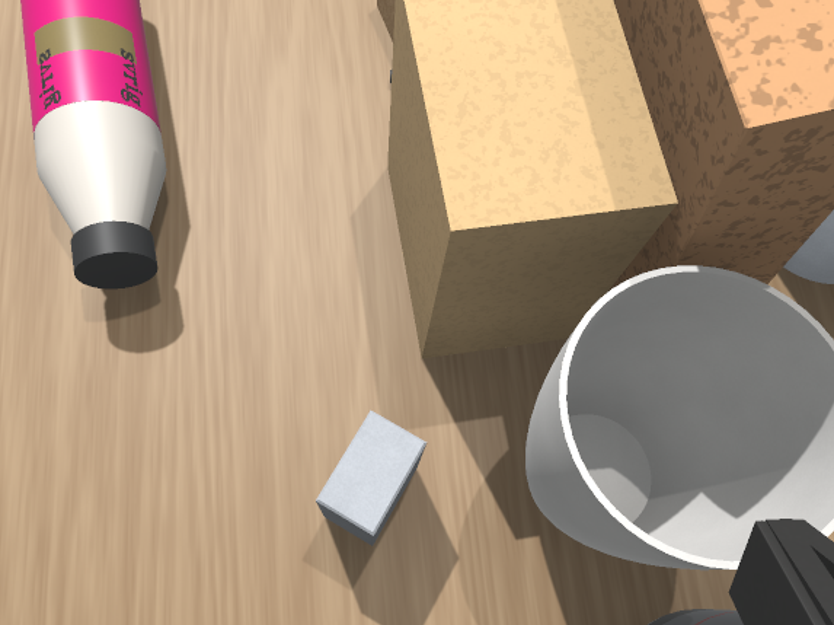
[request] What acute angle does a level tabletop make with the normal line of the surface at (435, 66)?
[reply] 90°
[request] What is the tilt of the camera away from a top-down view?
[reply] 22°
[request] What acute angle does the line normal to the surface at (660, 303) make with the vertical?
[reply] 87°
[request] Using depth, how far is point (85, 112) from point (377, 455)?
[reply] 16.9 cm
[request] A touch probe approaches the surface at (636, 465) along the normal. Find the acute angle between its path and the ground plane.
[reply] 90°
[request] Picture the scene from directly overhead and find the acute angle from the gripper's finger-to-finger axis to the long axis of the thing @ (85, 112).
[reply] 77°
